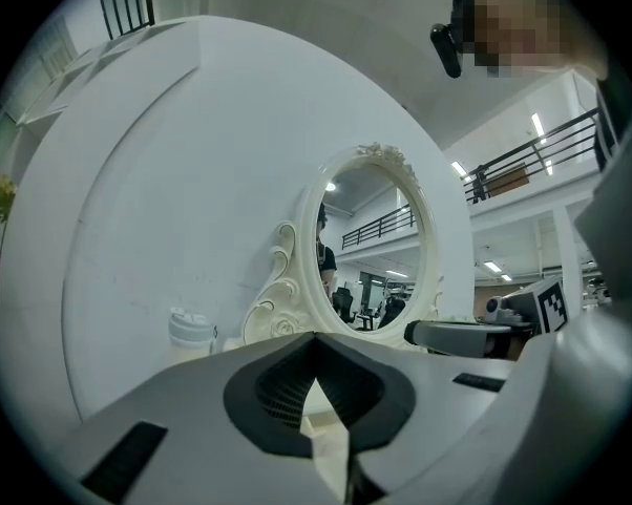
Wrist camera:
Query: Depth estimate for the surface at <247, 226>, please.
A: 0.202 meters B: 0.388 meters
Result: B
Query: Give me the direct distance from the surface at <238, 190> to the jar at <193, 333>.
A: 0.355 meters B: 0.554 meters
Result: A
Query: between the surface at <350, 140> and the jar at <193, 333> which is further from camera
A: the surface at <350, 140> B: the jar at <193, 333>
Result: A
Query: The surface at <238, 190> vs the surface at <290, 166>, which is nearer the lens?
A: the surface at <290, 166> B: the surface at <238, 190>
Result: B
